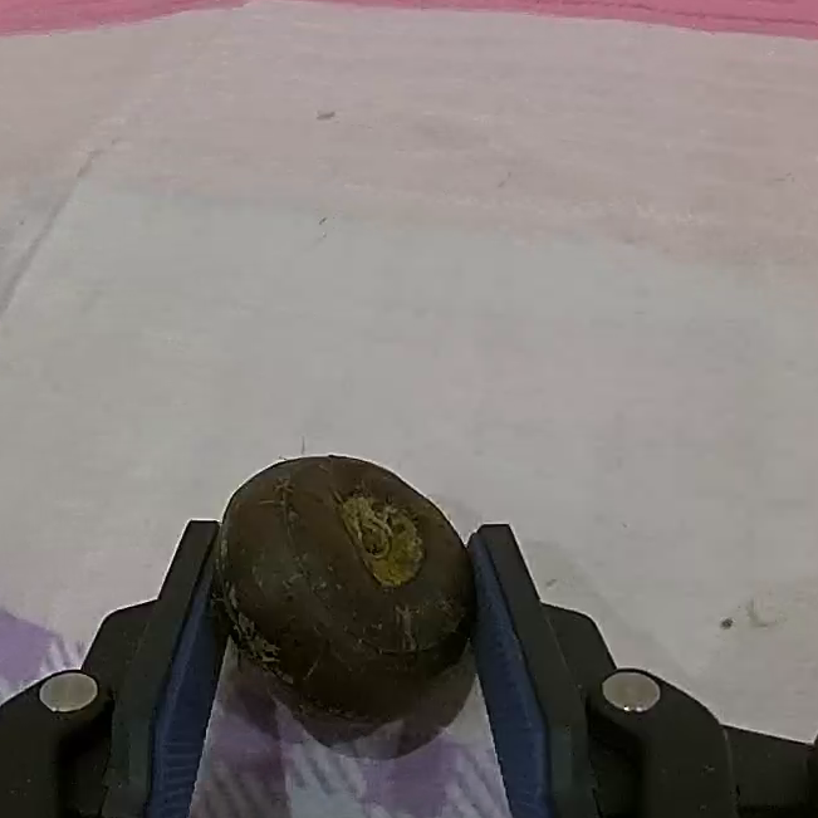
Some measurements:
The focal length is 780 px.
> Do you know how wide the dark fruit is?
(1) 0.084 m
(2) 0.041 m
2
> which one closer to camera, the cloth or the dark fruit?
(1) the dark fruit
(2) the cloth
1
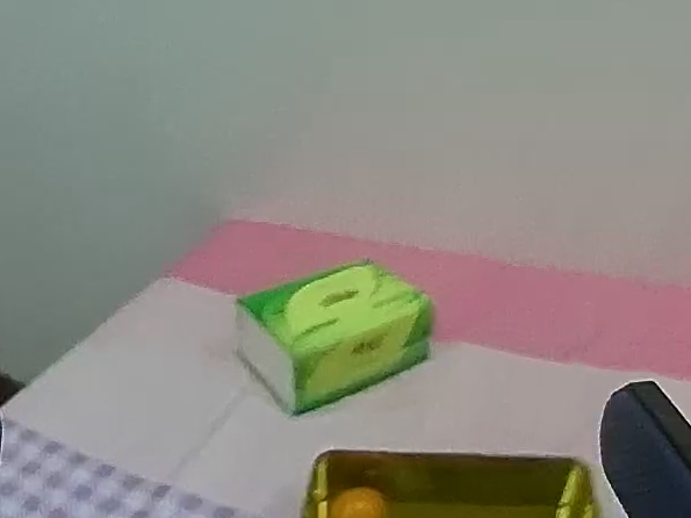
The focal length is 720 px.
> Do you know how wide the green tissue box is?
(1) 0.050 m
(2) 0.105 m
2
